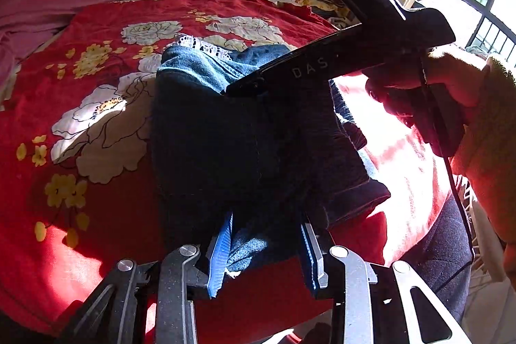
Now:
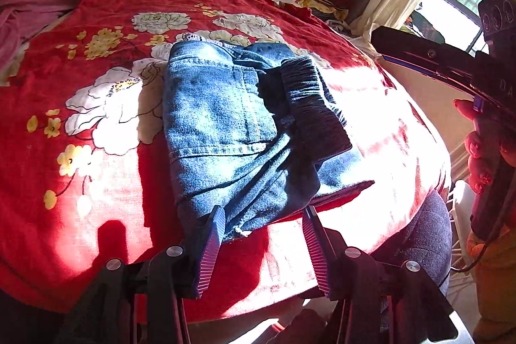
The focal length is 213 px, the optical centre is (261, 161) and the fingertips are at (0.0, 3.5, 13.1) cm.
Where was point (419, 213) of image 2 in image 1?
[438, 221]
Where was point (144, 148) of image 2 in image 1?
[128, 175]
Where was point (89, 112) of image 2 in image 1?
[73, 137]
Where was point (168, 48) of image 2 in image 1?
[157, 60]
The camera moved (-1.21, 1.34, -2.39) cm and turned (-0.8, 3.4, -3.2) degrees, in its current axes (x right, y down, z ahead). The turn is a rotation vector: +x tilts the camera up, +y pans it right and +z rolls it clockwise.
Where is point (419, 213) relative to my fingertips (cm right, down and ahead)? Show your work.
Match in image 1: (438, 221)
Lens distortion: too large to triangulate
Depth ≈ 24.3 cm
Right of the camera ≈ 23.3 cm
Down from the camera ≈ 7.7 cm
Offset = (right, down, depth) − fingertips = (23.3, 7.7, 24.3) − (0.0, 3.5, 13.1) = (23.3, 4.2, 11.2) cm
Is that point where the fingertips would close? no
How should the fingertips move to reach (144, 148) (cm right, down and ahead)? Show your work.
Match in image 1: (128, 175)
Lens distortion: too large to triangulate
Depth ≈ 15.3 cm
Right of the camera ≈ -9.5 cm
Down from the camera ≈ -1.0 cm
Offset = (right, down, depth) − fingertips = (-9.5, -1.0, 15.3) − (0.0, 3.5, 13.1) = (-9.5, -4.5, 2.2) cm
Is that point where the fingertips would close? no
